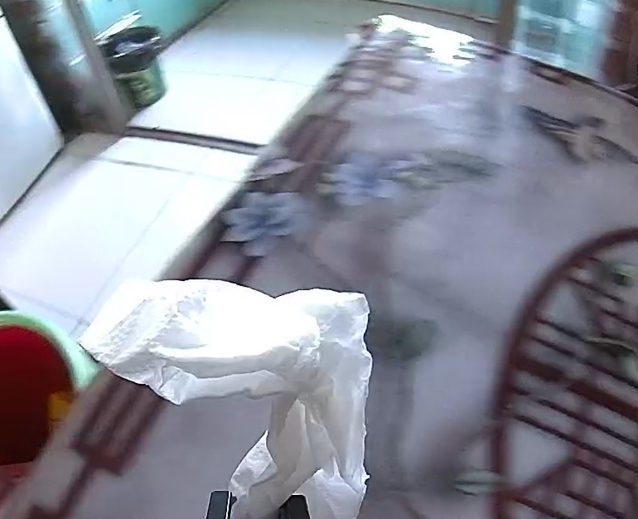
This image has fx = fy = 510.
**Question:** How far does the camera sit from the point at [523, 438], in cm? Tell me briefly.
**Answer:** Estimated at 27.7 cm.

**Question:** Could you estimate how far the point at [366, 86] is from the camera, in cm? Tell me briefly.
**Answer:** The depth is 51.0 cm.

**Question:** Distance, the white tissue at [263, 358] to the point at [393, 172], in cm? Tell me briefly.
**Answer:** Best guess: 34.3 cm.

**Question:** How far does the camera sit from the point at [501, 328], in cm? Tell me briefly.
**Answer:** 32.6 cm.

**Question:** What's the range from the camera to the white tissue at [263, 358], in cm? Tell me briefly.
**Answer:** 10.2 cm, roughly.

